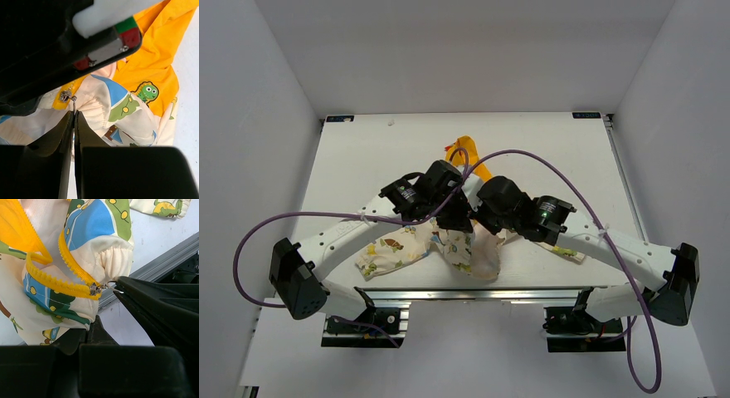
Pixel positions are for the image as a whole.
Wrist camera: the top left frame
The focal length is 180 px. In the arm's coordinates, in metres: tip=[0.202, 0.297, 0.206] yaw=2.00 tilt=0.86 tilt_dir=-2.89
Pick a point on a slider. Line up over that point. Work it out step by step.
Slider: pixel (65, 93)
Going straight down, the gripper lands at: (59, 96)
Error right in the picture ~ -0.007 m, ignoring height (the point only appears right of the landing spot because of the viewpoint)
Error up in the picture ~ 0.015 m
Picture right, in the arm's axes = (cos(yaw), sin(yaw)) = (cos(2.00), sin(2.00)) = (-0.416, 0.909)
Picture up, in the arm's axes = (-sin(yaw), cos(yaw)) = (-0.909, -0.416)
Move = error right * picture right + error up * picture up = -0.007 * (-0.416, 0.909) + 0.015 * (-0.909, -0.416) = (-0.011, -0.013) m
New position = tip + move = (0.202, 0.297) + (-0.011, -0.013) = (0.191, 0.284) m
Distance to move = sqrt((-0.011)**2 + (-0.013)**2) = 0.017 m
Lined up to begin with (within 0.02 m)? 0.017 < 0.02, so yes
